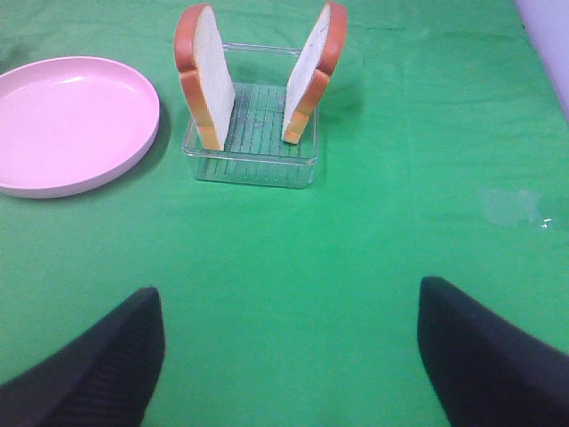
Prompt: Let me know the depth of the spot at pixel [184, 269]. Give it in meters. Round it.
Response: 0.40 meters

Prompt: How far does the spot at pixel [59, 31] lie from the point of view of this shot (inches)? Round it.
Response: 25 inches

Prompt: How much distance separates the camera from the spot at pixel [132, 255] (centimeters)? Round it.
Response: 40 centimeters

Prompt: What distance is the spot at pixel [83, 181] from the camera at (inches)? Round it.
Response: 17 inches

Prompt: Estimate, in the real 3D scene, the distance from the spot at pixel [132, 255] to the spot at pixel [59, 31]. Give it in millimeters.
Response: 402 millimeters

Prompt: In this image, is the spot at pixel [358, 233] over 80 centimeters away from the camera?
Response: nope

